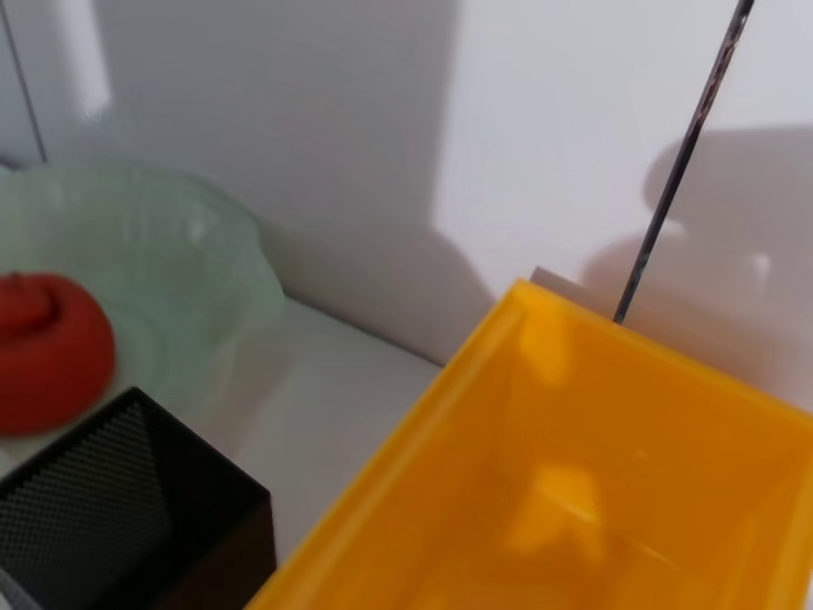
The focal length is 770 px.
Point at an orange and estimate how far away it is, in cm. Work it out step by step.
Pixel: (46, 343)
Opposite edges: (57, 276), (57, 426)
Apparent size = 426 - 276 = 150 px
Actual size ≈ 7.6 cm
Distance = focal length * actual size / apparent size = 770 * 7.6 / 150 = 39.0 cm
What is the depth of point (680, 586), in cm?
36.4
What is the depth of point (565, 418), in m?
0.365
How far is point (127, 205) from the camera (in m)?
0.467
